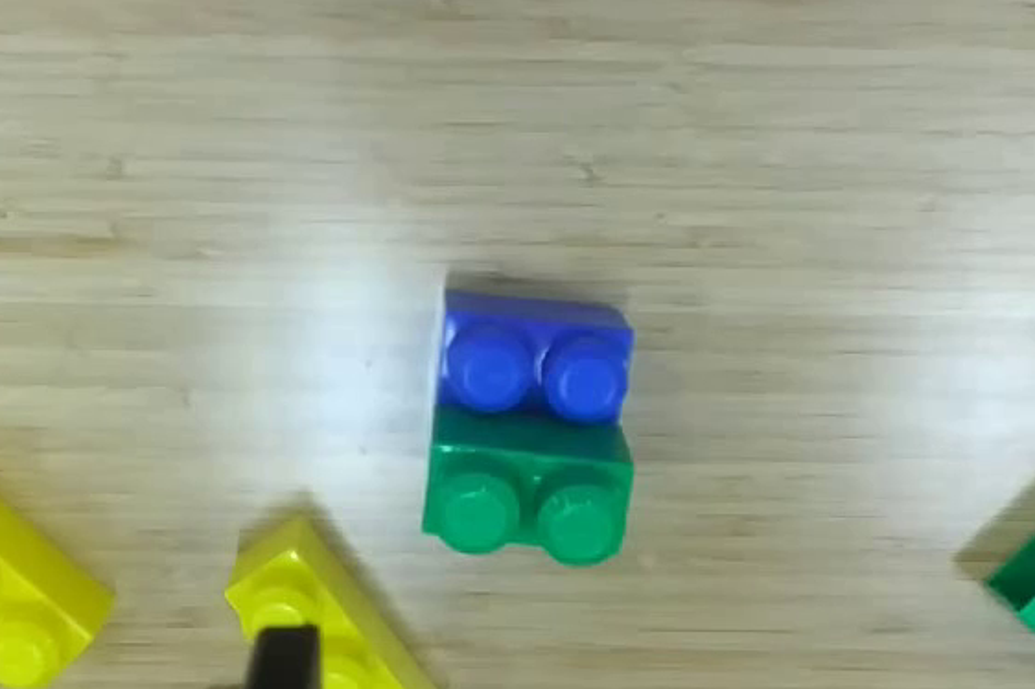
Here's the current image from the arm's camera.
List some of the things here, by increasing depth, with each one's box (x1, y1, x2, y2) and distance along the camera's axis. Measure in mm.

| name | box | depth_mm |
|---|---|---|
| green toy block | [422, 403, 634, 566] | 402 |
| blue toy block | [438, 289, 635, 424] | 427 |

